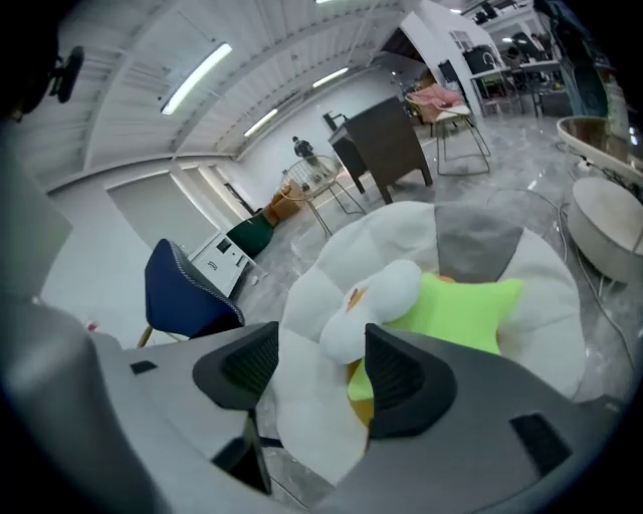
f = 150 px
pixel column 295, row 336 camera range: 47.2 cm.
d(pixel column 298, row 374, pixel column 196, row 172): 448.3 cm.
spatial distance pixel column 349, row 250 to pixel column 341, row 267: 7.1 cm.
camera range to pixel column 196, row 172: 279.3 cm.
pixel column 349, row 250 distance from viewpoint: 56.5 cm.
